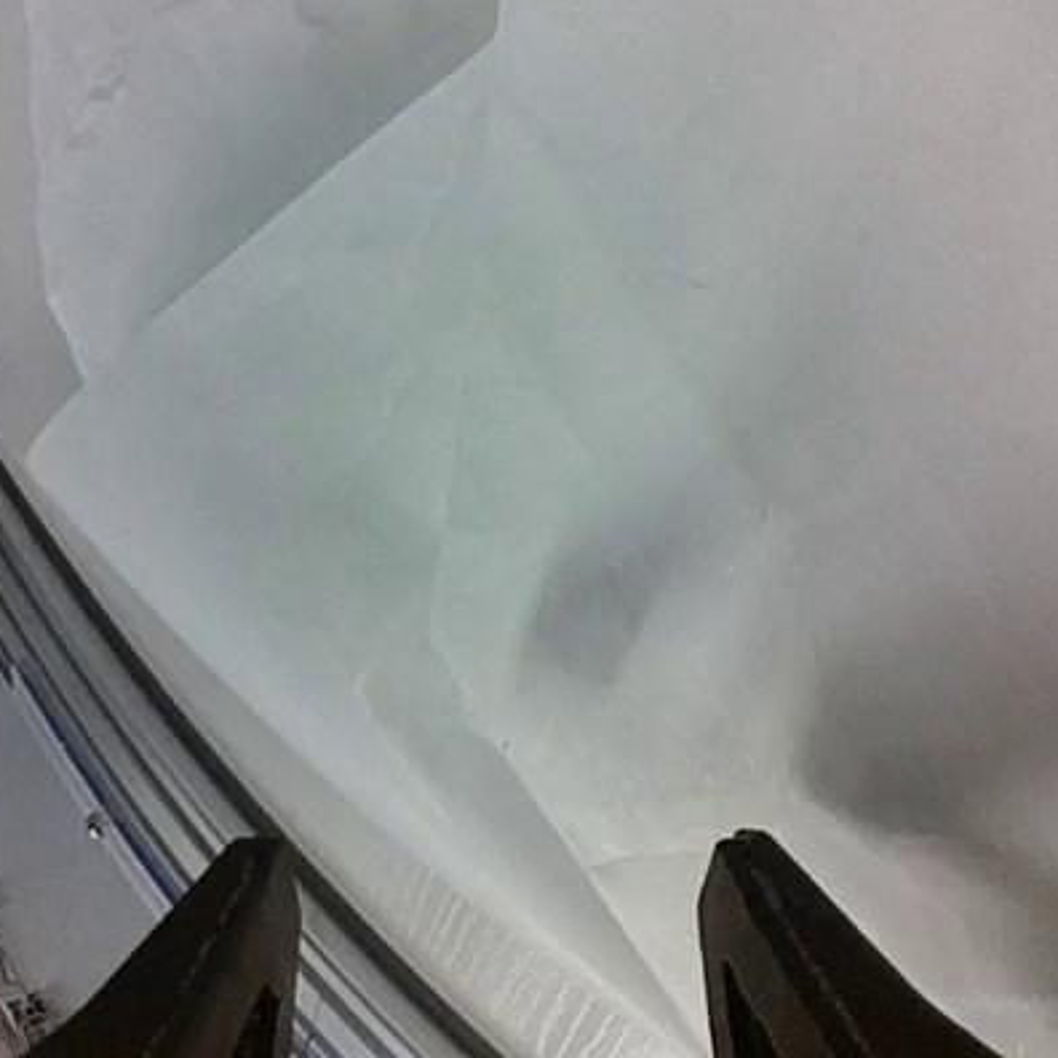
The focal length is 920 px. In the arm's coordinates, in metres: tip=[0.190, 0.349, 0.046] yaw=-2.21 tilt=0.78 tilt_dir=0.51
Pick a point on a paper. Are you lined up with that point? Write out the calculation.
Paper: at (797, 410)
Where the gripper would land, going straight down: (746, 705)
Gap right in the picture ≈ 0.005 m
Gap up in the picture ≈ 0.047 m
Picture right, in the arm's axes = (cos(yaw), sin(yaw)) = (cos(-2.21), sin(-2.21)) = (-0.597, -0.803)
Picture up, in the arm's axes = (-sin(yaw), cos(yaw)) = (0.803, -0.597)
Move = gap right * picture right + gap up * picture up = 0.005 * (-0.597, -0.803) + 0.047 * (0.803, -0.597) = (0.035, -0.032) m
New position = tip + move = (0.190, 0.349) + (0.035, -0.032) = (0.225, 0.317) m
Length of the move = sqrt(0.035^2 + (-0.032)^2) = 0.047 m
Lined up (within 0.02 m)? 0.047 >= 0.02, so no
